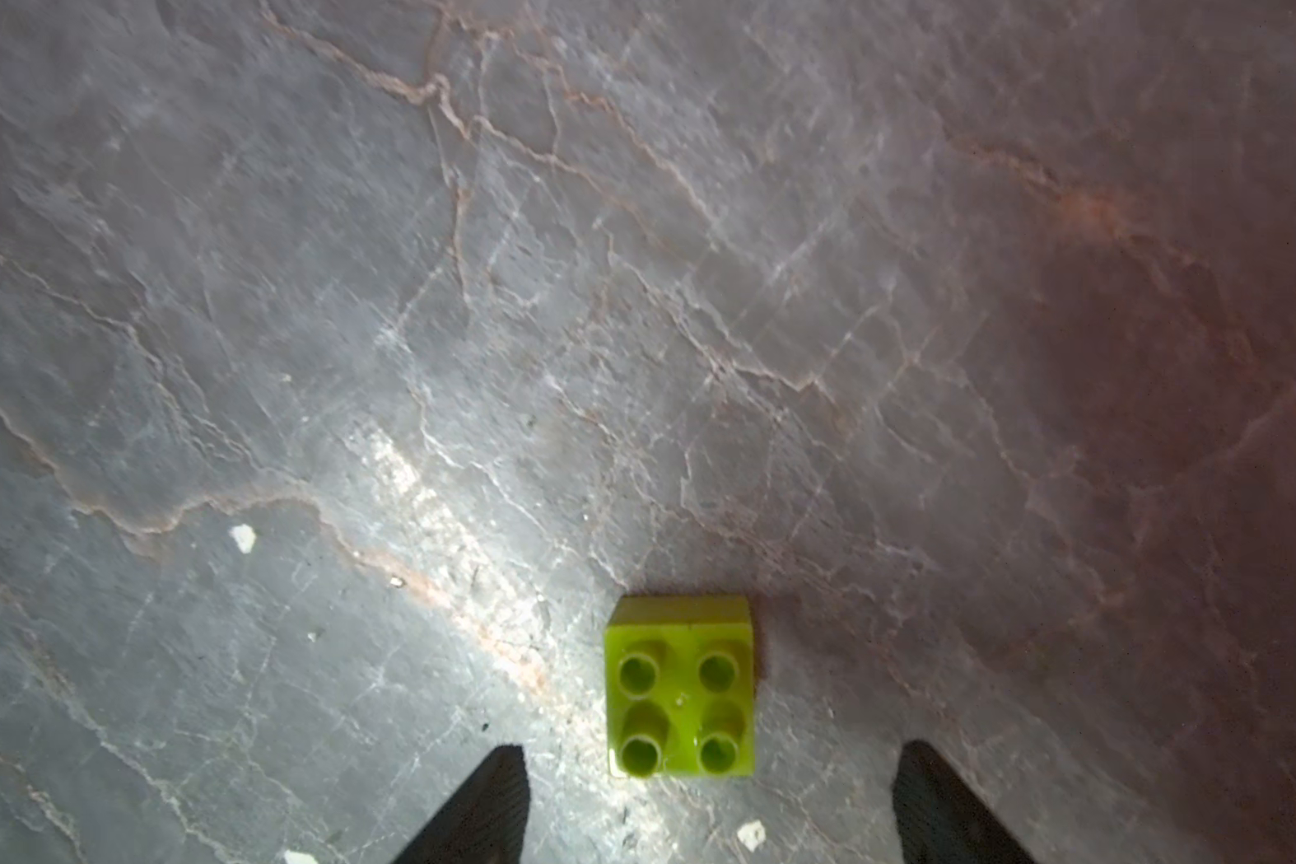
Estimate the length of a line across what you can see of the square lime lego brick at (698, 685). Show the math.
Real size ≈ 3.1 cm
Edges: (606, 687), (753, 685)
Size in pixels = √((753 − 606)² + (687 − 685)²) = 147 px
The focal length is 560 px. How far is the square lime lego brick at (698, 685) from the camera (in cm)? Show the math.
Depth = focal length × real size ÷ size in pixels = 560 × 3.1 ÷ 147 = 11.8 cm
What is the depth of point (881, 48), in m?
0.125
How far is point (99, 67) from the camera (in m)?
0.127
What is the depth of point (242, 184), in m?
0.129
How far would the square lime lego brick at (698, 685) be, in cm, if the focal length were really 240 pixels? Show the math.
Depth = focal length × real size ÷ size in pixels = 240 × 3.1 ÷ 147 = 5.1 cm
